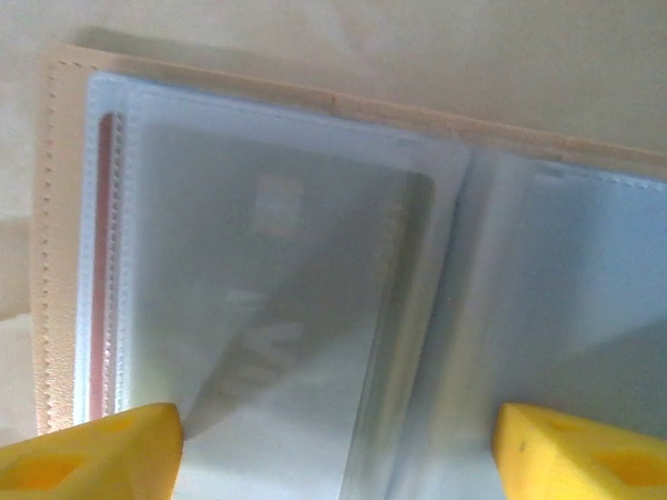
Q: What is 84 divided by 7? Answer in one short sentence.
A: 84 divided by 7 is 12.
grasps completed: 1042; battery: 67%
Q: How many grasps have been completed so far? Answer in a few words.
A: 1042 grasps
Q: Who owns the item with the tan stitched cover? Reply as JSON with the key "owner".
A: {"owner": "can't tell from the photo"}
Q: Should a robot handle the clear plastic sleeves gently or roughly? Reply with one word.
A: Gently
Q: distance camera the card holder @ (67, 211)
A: approximately 9.9 centimeters
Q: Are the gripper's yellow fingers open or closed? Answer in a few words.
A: They are open.
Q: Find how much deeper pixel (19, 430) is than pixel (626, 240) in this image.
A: approximately 3.4 centimeters
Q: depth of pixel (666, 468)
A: approximately 6.5 centimeters
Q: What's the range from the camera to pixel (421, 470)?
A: approximately 9.1 centimeters
